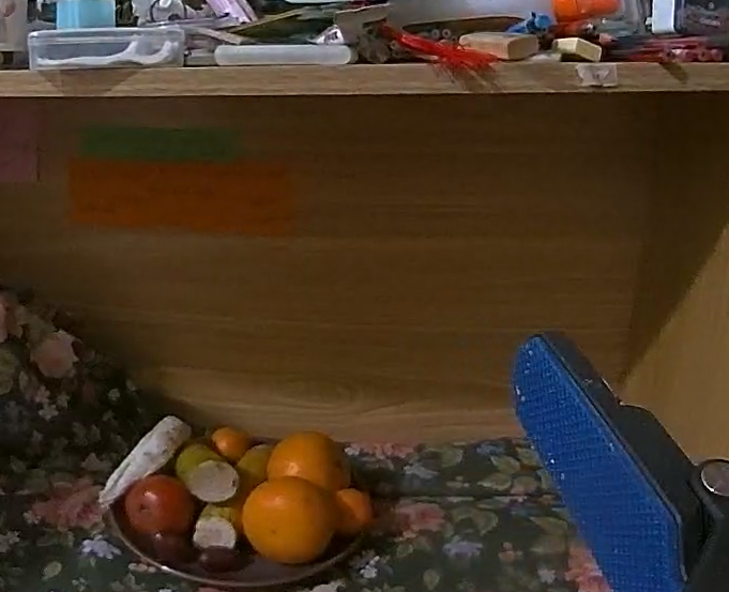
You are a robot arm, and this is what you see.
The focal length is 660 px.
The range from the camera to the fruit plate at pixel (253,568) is 43cm.
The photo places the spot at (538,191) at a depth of 54cm.
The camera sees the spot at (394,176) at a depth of 54cm.
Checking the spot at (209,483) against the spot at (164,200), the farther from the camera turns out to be the spot at (164,200).
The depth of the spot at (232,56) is 32cm.
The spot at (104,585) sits 40cm from the camera.
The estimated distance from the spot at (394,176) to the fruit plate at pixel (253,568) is 32cm.
